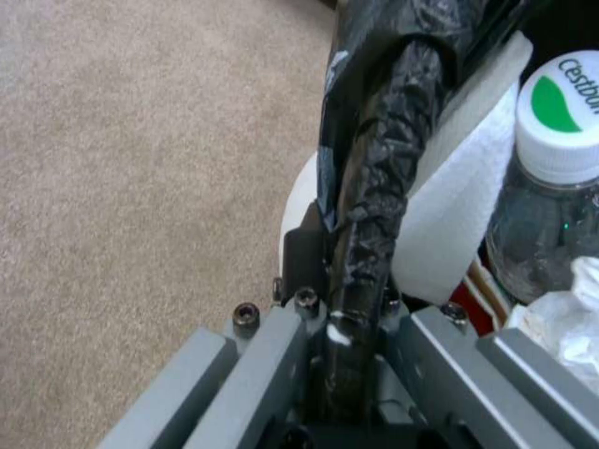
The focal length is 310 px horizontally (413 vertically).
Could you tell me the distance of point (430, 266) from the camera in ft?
0.411

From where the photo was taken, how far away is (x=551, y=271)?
133mm

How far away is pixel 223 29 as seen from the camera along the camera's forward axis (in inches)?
28.68

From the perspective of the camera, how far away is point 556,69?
0.107 m

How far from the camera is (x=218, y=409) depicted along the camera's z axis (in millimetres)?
64

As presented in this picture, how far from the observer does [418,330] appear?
0.286 ft

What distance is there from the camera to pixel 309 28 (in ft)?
2.803

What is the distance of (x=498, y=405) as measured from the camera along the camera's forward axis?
0.064m

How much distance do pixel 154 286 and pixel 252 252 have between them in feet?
0.460

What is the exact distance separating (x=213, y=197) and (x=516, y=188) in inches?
17.09

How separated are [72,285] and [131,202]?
4.50 inches

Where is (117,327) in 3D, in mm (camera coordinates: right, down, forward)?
(-219, 94, 365)

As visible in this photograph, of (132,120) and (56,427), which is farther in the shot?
(132,120)

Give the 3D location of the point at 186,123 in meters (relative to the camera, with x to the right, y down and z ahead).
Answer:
(-0.203, -0.135, 0.551)

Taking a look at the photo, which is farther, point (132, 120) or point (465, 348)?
point (132, 120)

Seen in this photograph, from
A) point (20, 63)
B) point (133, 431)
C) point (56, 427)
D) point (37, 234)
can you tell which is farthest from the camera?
point (20, 63)

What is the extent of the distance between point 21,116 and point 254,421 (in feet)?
1.938
